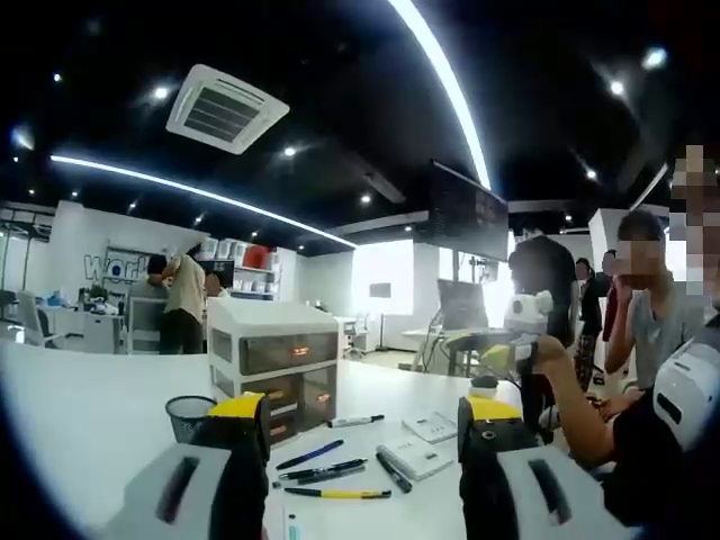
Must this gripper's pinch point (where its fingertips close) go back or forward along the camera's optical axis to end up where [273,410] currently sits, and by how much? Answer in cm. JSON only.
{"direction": "forward", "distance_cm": 20.4}

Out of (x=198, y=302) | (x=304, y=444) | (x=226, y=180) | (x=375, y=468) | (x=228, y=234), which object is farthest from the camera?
(x=228, y=234)

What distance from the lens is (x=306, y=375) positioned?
39.5 centimetres

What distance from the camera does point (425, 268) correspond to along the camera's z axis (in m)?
5.030

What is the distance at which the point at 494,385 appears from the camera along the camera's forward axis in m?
0.636

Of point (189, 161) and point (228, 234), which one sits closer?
point (189, 161)

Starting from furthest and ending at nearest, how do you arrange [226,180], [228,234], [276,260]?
[276,260], [228,234], [226,180]

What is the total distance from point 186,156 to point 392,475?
12.027 feet

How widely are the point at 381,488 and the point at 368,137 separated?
2.944 meters

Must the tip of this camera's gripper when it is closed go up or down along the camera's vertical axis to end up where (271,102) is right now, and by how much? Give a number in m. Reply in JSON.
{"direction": "up", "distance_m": 1.426}

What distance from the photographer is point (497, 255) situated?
103.9 centimetres

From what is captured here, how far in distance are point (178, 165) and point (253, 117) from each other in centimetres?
197.5

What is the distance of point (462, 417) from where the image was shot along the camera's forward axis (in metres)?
0.093

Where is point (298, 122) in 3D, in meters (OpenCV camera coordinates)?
(-0.709, -1.779, 2.057)

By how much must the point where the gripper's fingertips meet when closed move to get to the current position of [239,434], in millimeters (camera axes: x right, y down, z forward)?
(-42, 3, -60)

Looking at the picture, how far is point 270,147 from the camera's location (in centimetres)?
245.2

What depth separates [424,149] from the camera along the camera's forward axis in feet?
8.266

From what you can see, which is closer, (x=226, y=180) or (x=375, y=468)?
(x=375, y=468)

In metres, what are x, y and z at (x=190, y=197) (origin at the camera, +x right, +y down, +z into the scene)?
(-3.085, -1.582, 3.181)

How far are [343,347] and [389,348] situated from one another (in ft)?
3.838

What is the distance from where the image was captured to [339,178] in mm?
3300

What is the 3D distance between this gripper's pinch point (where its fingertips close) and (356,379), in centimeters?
69.6

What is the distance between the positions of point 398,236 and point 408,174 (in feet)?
7.177

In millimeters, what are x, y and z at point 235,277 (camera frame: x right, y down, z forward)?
(-2910, -206, 4835)

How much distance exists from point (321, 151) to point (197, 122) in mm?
1652

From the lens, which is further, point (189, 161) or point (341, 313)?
point (341, 313)

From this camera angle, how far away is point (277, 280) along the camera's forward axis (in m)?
5.521
